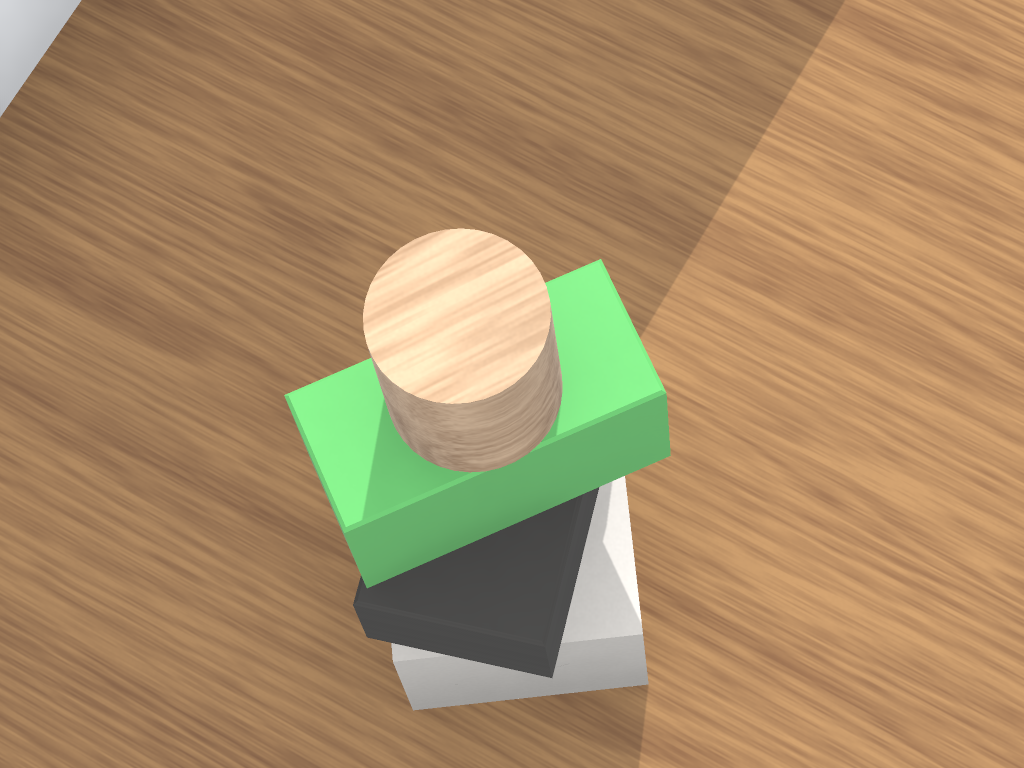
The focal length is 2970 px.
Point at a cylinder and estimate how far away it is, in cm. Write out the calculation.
Pixel: (464, 349)
Edge pixels: (376, 372), (553, 328)
Apparent size = √((553 - 376)² + (372 - 328)²) = 182 px
Real size ≈ 3.0 cm
Depth = focal length × real size / apparent size = 2970 × 3.0 / 182 = 49.0 cm
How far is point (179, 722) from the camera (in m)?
0.606
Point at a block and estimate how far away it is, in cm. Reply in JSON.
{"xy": [459, 508], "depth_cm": 53.0}
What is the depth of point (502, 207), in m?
0.641
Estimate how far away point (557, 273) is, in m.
0.635
